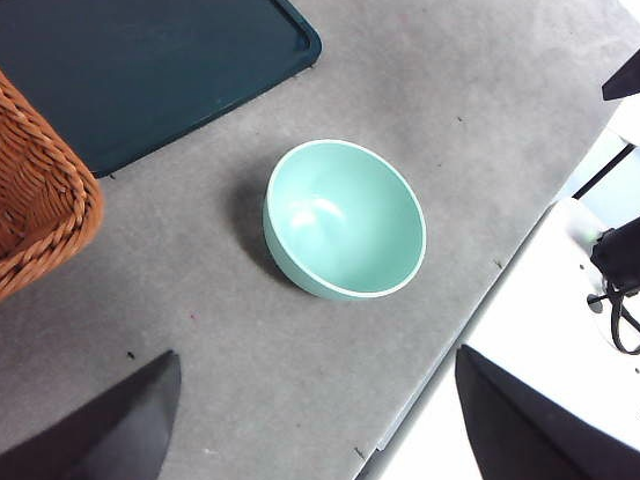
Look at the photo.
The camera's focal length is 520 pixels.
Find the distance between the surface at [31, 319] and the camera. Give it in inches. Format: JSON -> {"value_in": 11.9}
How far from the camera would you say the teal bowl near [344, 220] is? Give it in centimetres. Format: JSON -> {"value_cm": 41.9}
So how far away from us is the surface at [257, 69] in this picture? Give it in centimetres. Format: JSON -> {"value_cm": 45.0}
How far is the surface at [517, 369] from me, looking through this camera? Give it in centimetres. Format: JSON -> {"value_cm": 43.6}
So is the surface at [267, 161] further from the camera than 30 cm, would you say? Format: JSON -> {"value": true}
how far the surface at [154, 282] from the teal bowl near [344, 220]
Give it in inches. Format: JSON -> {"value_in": 6.1}
